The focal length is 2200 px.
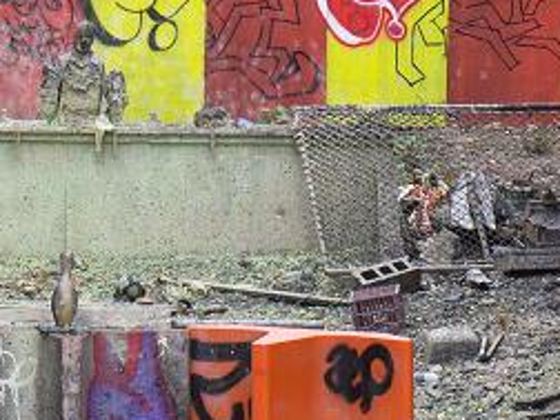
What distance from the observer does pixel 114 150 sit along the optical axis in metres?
18.8

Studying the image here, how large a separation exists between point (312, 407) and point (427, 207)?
21.3 ft

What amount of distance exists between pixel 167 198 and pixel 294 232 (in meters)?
1.13

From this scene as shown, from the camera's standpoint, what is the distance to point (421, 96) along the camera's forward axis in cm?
2684

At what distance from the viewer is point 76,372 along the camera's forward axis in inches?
475

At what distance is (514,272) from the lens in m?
18.2

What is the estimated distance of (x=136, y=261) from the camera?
61.8 feet

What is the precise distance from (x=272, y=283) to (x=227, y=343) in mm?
6120

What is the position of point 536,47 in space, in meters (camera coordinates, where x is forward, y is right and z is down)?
(26.81, 3.09, -1.95)

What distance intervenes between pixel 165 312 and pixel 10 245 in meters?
6.26

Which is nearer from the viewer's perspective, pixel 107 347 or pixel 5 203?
pixel 107 347

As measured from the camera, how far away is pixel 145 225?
18.9m

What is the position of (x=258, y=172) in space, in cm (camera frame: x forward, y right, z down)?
(1892, -18, -32)

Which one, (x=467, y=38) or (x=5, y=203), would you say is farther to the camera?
(x=467, y=38)

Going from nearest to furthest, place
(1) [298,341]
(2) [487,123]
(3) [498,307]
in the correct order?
(1) [298,341], (3) [498,307], (2) [487,123]

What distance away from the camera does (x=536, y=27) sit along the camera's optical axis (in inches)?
1054

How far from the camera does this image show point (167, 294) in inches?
709

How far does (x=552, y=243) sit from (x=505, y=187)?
3.08 ft

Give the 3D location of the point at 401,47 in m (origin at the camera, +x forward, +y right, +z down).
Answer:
(26.74, 1.46, -1.96)

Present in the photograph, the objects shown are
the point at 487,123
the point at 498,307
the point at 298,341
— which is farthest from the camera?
the point at 487,123

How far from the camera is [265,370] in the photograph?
12.0m

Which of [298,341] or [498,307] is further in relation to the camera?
[498,307]

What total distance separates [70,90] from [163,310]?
322 inches
